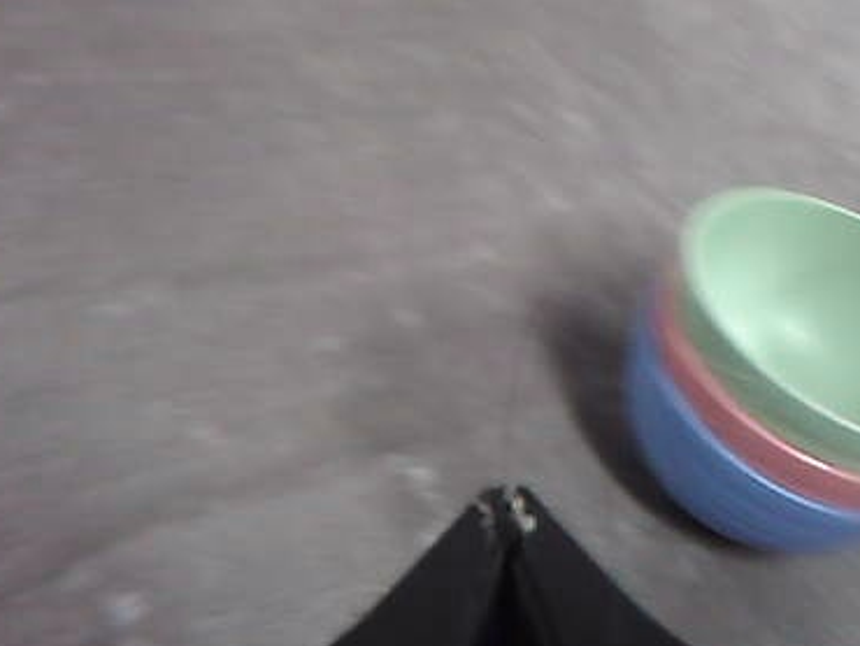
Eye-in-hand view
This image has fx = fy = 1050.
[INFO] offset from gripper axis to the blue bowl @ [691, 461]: 7.4 cm right; 13.2 cm down
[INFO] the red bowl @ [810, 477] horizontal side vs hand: right
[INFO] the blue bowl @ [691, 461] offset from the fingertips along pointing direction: 25.8 cm
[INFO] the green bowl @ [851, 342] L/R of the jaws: right
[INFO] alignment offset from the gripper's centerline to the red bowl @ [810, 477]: 11.2 cm right; 12.3 cm down
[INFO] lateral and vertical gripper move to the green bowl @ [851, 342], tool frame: 16.5 cm right; 11.9 cm down
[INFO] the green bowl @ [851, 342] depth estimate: 50.3 cm
